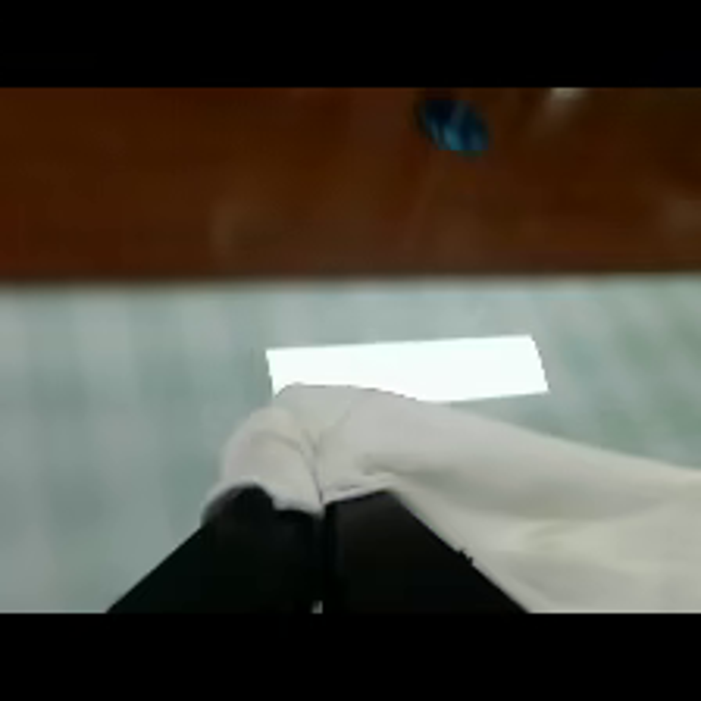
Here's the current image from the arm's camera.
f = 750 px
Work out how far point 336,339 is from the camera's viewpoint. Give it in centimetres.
63.1cm.
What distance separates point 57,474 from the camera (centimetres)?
50.6cm.
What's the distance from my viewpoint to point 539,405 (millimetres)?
649mm.
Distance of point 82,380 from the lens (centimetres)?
54.5cm.
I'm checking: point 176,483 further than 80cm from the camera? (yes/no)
No.
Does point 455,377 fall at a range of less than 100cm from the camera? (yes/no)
Yes.
